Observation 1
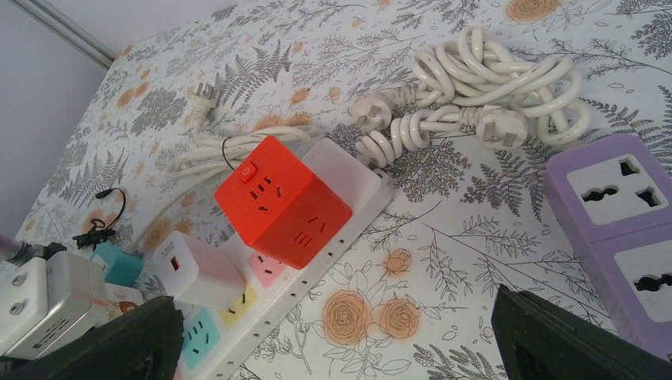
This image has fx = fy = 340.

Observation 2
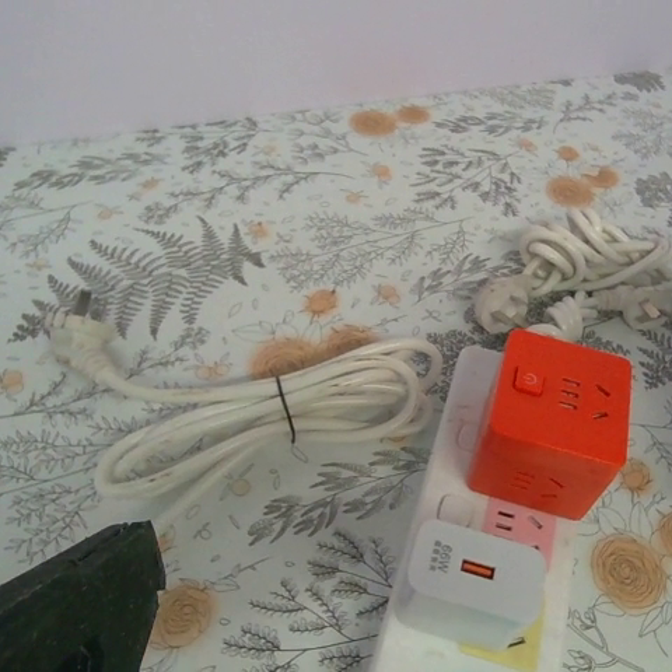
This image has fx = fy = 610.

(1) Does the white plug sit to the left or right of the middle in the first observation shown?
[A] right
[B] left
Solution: B
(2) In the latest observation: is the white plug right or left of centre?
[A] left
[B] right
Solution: B
